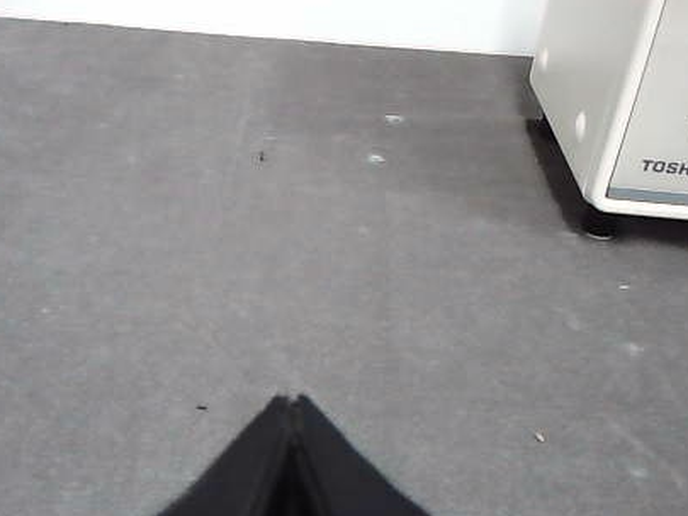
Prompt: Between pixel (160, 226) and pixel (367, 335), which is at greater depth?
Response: Pixel (160, 226)

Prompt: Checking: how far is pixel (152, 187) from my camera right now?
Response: Roughly 17.9 inches

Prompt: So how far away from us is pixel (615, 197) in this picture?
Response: Roughly 16.7 inches

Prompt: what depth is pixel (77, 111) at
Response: Roughly 21.4 inches

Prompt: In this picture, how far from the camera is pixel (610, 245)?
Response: Roughly 17.5 inches

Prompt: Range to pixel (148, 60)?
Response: Roughly 25.7 inches

